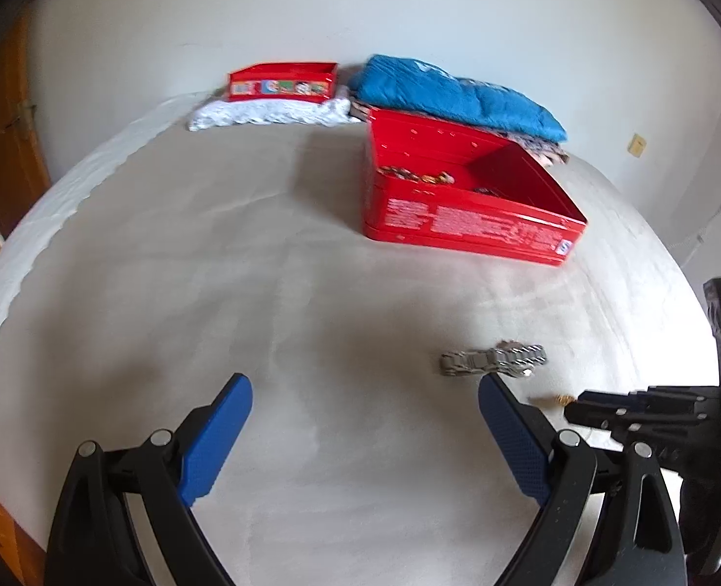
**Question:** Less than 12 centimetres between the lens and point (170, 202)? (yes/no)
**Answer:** no

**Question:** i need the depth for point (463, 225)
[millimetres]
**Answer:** around 265 millimetres

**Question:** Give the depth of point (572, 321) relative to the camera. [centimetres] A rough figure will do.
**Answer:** around 25 centimetres

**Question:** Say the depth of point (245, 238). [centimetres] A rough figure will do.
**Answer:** around 26 centimetres

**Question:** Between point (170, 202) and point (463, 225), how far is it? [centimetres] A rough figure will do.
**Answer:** around 32 centimetres

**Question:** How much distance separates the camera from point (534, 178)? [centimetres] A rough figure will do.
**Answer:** around 36 centimetres

